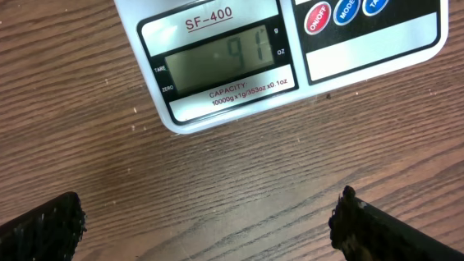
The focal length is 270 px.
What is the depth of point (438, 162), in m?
0.16
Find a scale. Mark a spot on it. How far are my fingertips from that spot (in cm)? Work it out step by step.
Where the fingertips would meet: pixel (211, 208), depth ≈ 9.5 cm
Scale: pixel (255, 36), depth ≈ 13.0 cm
Forward = object depth - fingertip depth = 13.0 - 9.5 = 3.5 cm
Right of the fingertips ≈ 2.1 cm
Down from the fingertips ≈ -7.2 cm
Straight-line distance = √(forward² + right² + down²) = √(3.5² + 2.1² + (-7.2)²) = 8.3 cm
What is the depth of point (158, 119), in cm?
15.8
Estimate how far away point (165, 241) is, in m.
0.17
